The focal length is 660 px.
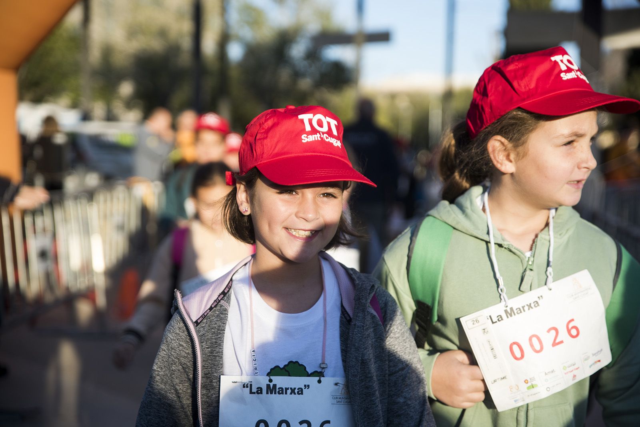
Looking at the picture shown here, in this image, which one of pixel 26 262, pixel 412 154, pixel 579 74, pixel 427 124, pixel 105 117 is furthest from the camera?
pixel 427 124

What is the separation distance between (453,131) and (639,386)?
46.2 inches

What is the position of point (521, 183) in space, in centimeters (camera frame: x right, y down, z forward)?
(72, -11, 234)

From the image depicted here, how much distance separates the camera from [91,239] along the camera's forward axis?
721 cm

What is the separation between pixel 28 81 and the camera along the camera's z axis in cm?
2747

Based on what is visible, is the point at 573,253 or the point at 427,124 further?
the point at 427,124

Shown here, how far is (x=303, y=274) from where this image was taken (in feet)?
6.91

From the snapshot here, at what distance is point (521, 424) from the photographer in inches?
86.5

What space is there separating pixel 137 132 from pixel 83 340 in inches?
313

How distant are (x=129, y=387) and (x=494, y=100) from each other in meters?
3.99

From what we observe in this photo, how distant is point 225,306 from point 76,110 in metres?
32.4

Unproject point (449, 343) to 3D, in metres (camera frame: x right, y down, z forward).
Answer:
(0.46, 0.46, 2.33)

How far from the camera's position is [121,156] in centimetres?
1681

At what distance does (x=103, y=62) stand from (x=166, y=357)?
3406cm

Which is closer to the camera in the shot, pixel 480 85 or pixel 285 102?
pixel 480 85

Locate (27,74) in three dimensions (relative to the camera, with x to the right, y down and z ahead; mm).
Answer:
(-11980, -5667, 26891)

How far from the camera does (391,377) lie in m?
1.99

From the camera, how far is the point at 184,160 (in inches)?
287

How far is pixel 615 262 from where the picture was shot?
2.33m

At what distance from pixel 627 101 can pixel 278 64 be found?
31328 millimetres

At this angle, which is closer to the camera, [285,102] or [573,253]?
[573,253]

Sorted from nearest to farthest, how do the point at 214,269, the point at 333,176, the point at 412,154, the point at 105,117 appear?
the point at 333,176
the point at 214,269
the point at 412,154
the point at 105,117

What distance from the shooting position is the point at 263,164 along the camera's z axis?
2.00 meters
